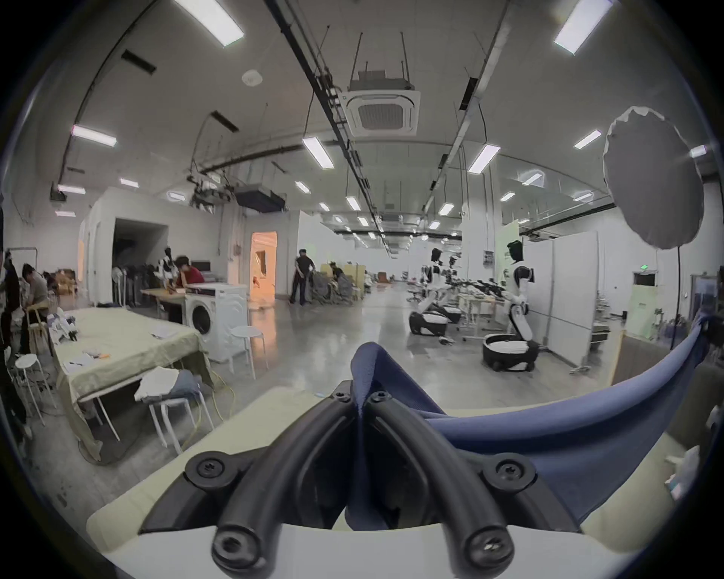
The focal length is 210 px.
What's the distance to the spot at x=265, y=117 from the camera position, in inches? 163.8 inches
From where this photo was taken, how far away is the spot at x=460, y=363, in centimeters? 251.4 centimeters
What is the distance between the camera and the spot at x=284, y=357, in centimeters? 258.4 centimeters
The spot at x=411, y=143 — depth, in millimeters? 5626 millimeters
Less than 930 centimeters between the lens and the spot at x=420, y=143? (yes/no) yes
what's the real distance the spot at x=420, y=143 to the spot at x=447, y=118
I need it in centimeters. 144.2 centimeters
